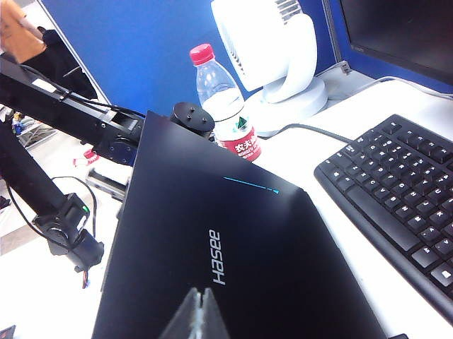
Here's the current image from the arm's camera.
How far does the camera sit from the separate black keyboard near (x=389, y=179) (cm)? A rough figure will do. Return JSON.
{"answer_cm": 39}
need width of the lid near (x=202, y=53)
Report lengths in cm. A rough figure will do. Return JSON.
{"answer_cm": 2}
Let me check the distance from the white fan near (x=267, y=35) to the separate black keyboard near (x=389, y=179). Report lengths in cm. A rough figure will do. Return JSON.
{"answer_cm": 36}
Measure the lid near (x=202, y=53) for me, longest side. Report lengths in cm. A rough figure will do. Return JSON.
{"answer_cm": 3}
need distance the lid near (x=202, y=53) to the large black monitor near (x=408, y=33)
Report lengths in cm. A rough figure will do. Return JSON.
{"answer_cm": 24}
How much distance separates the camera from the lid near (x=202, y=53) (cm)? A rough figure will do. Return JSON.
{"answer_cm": 43}
